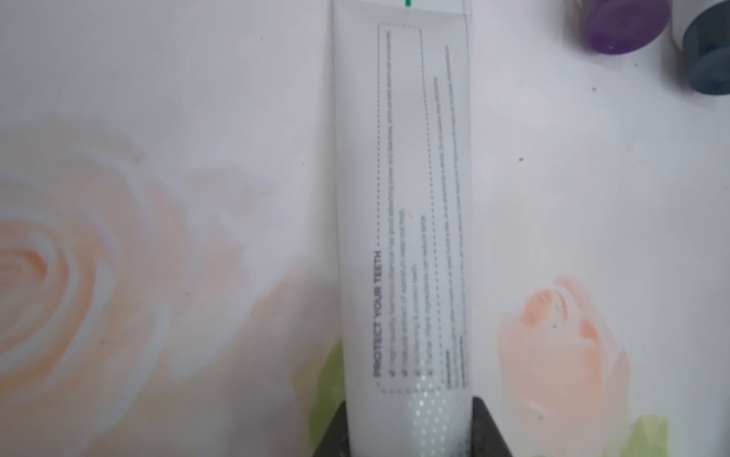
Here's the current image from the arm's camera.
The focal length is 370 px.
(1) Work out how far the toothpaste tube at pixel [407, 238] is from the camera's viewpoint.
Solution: I'd say 94 millimeters.
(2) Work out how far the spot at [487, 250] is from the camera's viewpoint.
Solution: I'd say 110 millimeters.
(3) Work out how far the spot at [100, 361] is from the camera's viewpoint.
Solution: I'd say 100 millimeters.
